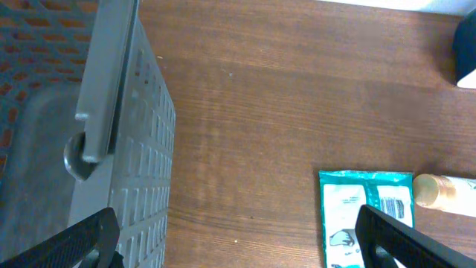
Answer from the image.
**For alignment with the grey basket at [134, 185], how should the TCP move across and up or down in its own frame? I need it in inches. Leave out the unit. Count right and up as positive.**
(-3.0, -1.5)

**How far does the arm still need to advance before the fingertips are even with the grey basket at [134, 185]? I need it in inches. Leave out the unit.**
2.8

